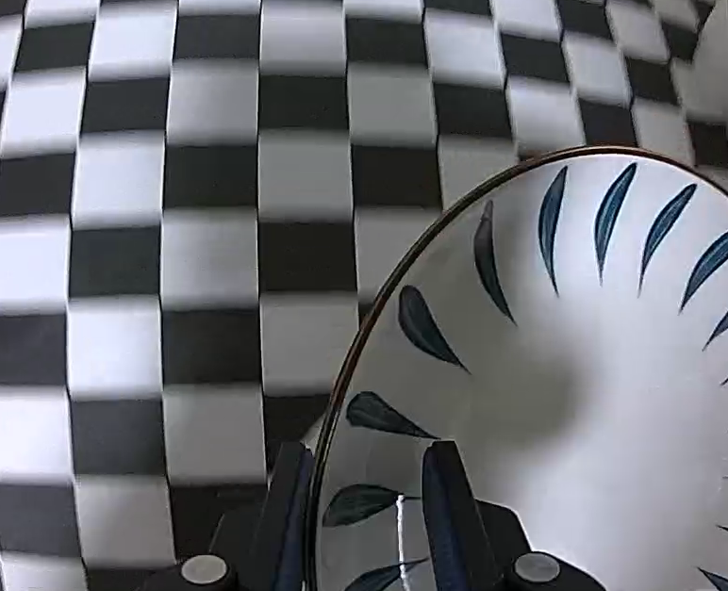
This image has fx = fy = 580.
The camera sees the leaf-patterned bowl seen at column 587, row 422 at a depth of 141 mm.
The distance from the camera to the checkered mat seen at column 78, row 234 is 237 mm.
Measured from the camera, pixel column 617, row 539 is 144 mm away.
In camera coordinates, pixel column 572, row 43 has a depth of 304 mm.
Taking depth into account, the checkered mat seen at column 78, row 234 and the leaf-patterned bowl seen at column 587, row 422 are 223 mm apart.
